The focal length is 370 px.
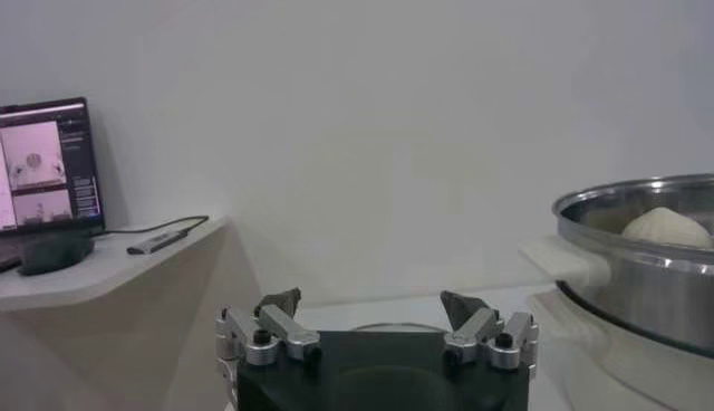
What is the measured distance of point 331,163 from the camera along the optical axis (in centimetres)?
67.9

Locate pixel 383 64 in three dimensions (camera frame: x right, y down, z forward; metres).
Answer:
(0.043, -0.251, 0.644)

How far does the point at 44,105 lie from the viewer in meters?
0.675

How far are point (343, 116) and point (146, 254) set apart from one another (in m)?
0.383

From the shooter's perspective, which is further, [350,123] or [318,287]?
[318,287]

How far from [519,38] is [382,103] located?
25.7 cm

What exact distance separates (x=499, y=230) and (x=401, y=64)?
13.79 inches

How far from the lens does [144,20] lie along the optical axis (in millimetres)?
657

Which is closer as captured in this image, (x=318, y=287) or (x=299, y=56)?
(x=299, y=56)

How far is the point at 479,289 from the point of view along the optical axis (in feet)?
2.287

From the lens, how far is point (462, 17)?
62.4 centimetres

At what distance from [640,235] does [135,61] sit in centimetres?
82.1

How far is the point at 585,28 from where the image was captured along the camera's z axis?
615 mm

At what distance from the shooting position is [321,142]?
26.53 inches

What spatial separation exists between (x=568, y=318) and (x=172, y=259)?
0.694 m

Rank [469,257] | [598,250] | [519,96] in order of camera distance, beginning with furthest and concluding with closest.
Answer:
[469,257] > [519,96] > [598,250]

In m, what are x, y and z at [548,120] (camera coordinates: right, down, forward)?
(0.335, -0.153, 0.644)

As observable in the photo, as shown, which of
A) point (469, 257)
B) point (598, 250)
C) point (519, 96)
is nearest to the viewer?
point (598, 250)

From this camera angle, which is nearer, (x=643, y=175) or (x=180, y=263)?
(x=643, y=175)

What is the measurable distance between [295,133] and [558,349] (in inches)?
21.16

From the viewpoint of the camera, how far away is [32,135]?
67.9 centimetres

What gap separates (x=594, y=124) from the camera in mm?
641

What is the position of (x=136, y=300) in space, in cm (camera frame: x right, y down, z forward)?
(-46.3, 19.5, 75.9)
